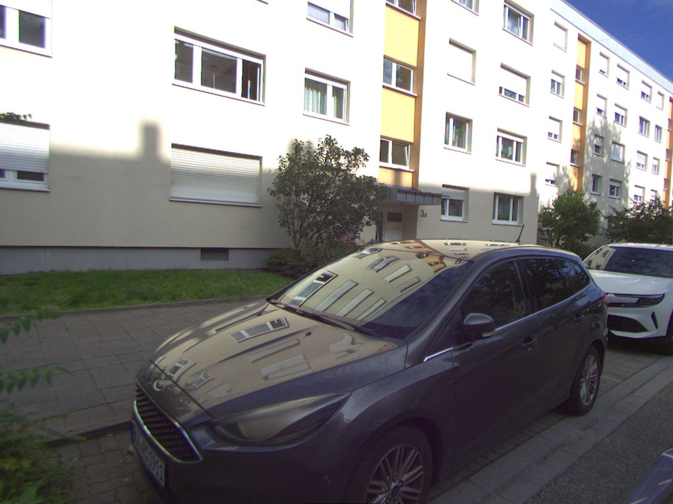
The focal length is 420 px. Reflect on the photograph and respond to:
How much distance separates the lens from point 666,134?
122 ft

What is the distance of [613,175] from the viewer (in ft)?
103

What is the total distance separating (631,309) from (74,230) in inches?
418

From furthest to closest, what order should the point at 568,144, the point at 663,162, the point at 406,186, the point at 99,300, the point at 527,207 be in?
the point at 663,162
the point at 568,144
the point at 527,207
the point at 406,186
the point at 99,300

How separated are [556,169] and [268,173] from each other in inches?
869

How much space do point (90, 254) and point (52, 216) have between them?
1087 millimetres

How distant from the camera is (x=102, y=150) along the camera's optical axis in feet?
31.3

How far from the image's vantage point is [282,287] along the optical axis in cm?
334

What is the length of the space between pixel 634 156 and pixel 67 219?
127ft

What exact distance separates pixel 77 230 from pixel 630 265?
37.4 feet

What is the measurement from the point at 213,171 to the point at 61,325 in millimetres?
6616

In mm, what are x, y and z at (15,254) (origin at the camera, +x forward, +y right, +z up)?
(8842, -6741, -54)

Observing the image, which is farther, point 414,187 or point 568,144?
point 568,144

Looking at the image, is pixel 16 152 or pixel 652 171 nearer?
pixel 16 152

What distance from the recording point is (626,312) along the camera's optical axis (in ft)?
19.1

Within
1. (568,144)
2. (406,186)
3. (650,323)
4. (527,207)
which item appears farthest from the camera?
(568,144)

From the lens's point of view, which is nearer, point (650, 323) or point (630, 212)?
point (650, 323)

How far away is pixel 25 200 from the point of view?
880cm

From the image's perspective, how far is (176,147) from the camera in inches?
420

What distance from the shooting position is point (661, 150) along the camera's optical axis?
36.8 metres

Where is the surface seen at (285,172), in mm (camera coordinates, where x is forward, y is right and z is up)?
(10474, -1265, 1913)

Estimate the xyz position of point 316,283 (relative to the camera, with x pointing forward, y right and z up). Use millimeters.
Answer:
(3515, -163, -256)

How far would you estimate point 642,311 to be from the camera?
5.72 metres
